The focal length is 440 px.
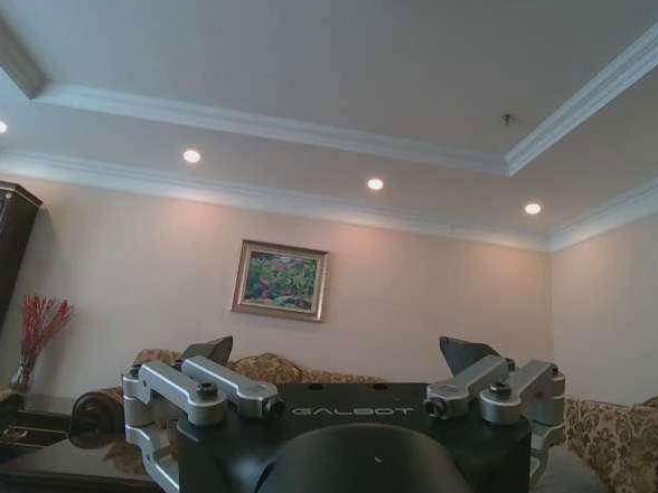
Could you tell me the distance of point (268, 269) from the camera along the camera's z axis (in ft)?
13.197

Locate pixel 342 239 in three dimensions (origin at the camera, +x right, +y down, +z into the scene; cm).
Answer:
(13.2, -6.3, 421.7)

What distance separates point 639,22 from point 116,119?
324.0 centimetres

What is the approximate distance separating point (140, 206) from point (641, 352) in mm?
4262

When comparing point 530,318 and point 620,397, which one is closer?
point 620,397

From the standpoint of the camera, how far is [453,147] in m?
3.370

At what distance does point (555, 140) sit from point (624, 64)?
0.652 m

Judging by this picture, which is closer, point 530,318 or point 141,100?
point 141,100

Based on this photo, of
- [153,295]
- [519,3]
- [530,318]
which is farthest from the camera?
[530,318]

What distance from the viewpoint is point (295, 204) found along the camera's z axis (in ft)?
13.821

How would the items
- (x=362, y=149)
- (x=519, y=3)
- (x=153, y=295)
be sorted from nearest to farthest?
(x=519, y=3)
(x=362, y=149)
(x=153, y=295)

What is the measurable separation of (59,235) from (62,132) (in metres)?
0.921

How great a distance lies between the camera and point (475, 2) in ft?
6.791

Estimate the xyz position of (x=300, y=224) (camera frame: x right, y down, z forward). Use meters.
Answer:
(-0.273, -0.212, 4.196)

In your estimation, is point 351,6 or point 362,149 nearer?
point 351,6

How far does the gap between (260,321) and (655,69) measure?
3198 mm

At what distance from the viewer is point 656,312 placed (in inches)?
125.35

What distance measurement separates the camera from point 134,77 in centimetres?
288.4

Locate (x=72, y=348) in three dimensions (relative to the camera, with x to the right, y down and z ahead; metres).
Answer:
(-2.146, 0.853, 3.588)

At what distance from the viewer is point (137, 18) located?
7.734ft

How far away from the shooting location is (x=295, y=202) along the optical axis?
4.215 m

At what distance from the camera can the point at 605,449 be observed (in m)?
2.349

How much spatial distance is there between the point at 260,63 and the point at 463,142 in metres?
1.605
